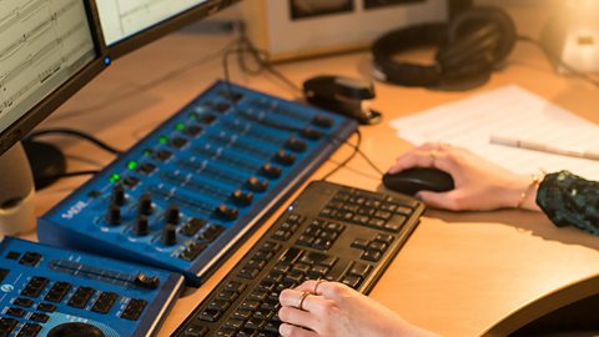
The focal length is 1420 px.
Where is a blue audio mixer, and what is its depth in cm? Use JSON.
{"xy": [197, 181], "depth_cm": 185.6}
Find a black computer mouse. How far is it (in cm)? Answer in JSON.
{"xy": [418, 181], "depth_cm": 183.1}
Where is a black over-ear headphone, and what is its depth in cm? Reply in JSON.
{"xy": [453, 54], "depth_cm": 208.3}
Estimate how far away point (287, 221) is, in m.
1.78
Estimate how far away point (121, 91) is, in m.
2.15
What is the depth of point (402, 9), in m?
2.23
